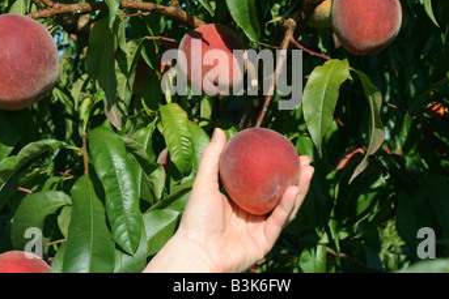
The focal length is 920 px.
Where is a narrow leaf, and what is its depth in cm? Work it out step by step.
Location: (118, 186)
Edge pixels: (102, 127), (134, 252)
Size in the image = sqrt((134 - 102)^2 + (252 - 127)^2) = 129 px
Real size: about 10.3 cm
Distance = focal length * real size / size in the image = 920 * 10.3 / 129 = 73.5 cm
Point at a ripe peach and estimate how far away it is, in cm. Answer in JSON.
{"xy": [11, 62], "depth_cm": 79.2}
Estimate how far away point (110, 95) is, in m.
0.844
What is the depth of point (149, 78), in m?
0.928
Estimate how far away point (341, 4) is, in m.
0.851
